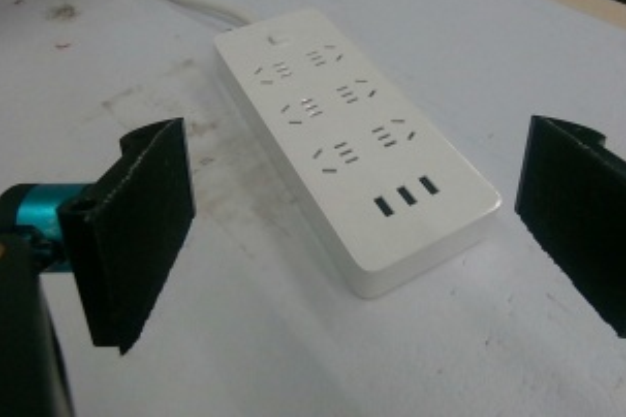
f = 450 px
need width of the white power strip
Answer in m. 0.089
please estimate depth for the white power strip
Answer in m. 0.229
